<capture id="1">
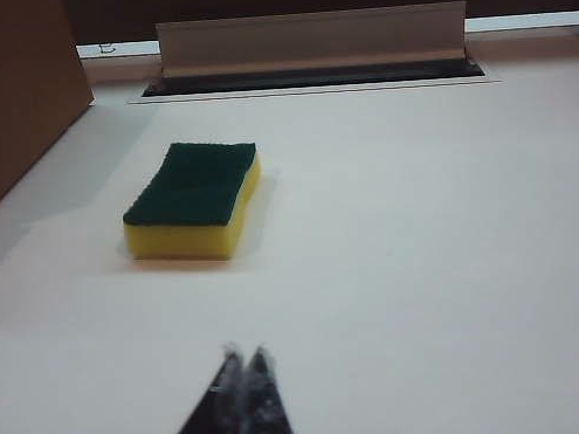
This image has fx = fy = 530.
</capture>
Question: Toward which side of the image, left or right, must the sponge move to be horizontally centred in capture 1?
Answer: right

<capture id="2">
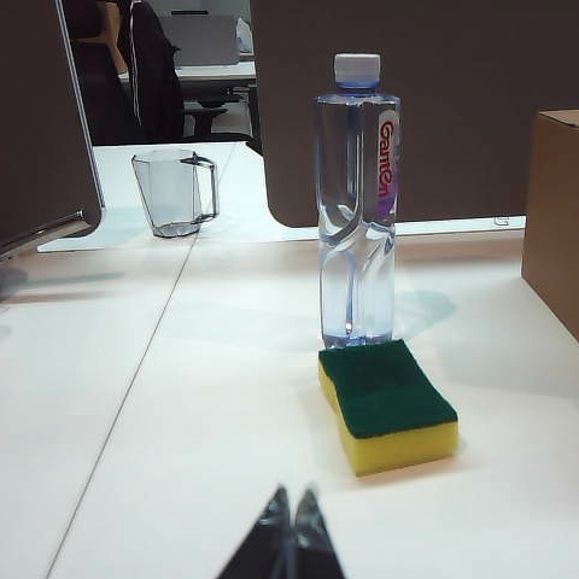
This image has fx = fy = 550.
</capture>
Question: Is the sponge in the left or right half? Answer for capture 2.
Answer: right

